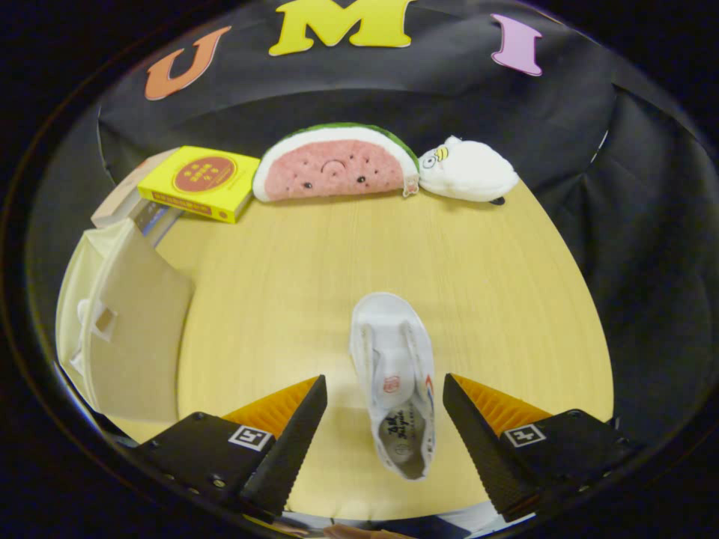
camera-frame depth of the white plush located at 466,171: 36.1 centimeters
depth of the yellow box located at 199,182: 37.5 centimeters
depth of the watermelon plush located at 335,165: 36.7 centimeters
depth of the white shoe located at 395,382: 17.7 centimeters
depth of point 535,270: 33.1 centimeters
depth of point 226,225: 40.6 centimeters
